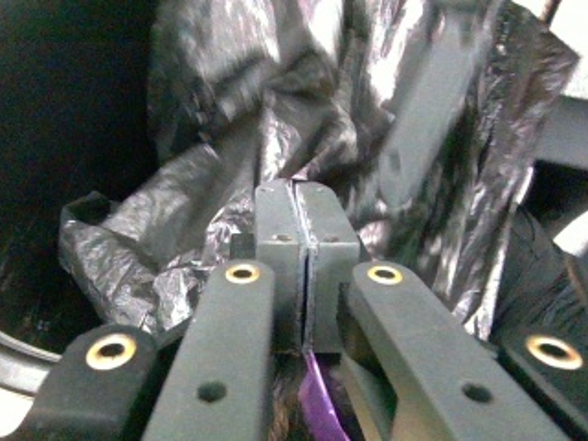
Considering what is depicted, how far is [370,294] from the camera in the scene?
0.075m

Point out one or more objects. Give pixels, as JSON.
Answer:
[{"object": "crinkled black plastic bag", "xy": [243, 138]}]

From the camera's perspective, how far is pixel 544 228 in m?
0.520

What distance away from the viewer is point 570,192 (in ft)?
1.549

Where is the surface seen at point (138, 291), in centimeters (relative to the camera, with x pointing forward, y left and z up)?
(17.5, 7.0, -3.2)

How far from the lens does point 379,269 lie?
0.275ft

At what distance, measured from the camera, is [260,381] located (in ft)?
0.180

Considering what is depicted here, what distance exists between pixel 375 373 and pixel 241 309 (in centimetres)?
3.1

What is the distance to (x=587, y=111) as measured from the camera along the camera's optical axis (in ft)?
1.456

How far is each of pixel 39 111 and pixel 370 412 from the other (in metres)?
0.241

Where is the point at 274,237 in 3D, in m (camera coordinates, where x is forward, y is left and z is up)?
(0.093, 0.005, -0.004)

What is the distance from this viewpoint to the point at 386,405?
2.94 inches

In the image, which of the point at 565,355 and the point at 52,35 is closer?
the point at 565,355

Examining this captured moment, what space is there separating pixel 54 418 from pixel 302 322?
0.190 feet

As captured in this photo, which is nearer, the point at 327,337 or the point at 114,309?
the point at 327,337

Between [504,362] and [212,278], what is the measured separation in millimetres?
52

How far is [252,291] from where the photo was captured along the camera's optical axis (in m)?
0.074

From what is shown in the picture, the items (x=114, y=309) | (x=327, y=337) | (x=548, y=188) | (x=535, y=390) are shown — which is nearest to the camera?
(x=535, y=390)
